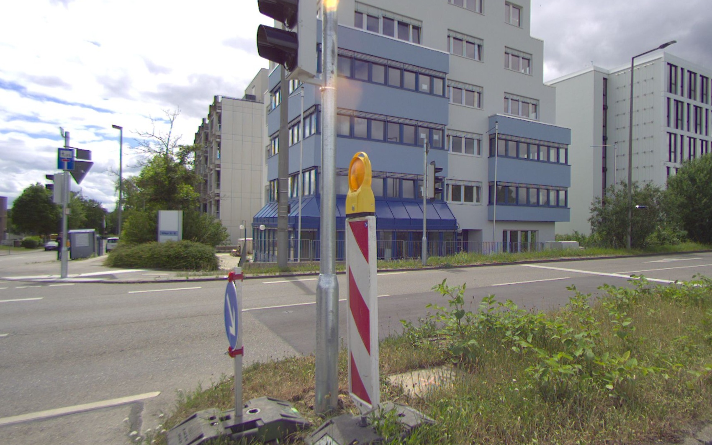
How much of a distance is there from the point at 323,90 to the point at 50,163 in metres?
13.7

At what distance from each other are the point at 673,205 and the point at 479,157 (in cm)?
1316

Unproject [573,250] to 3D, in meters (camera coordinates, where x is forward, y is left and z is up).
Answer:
(17.86, -9.67, -1.18)

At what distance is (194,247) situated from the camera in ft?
52.9

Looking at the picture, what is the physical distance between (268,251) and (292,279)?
19.6m

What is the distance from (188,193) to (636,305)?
65.0 ft

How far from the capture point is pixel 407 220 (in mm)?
26908

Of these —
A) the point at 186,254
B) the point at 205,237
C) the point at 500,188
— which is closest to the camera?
the point at 186,254

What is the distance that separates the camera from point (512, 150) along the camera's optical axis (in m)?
39.6

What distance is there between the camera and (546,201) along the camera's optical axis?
114 feet

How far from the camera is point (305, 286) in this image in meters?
9.46

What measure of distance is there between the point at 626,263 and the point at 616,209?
703 cm

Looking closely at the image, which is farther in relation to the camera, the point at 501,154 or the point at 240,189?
the point at 240,189

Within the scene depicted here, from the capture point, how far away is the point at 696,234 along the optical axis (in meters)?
25.4

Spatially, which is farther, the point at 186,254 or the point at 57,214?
the point at 57,214

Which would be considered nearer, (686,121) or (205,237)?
(205,237)

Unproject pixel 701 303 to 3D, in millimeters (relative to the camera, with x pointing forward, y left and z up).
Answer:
(5531, -4829, -1083)

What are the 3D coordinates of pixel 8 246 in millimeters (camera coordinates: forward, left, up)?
(59916, 48174, -3177)

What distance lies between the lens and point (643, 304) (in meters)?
5.47

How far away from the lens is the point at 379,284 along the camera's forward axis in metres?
9.73

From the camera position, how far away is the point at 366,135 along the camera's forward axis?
26968 mm

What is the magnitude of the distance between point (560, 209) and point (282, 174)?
29949 mm

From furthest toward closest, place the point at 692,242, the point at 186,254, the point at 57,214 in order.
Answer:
1. the point at 57,214
2. the point at 692,242
3. the point at 186,254
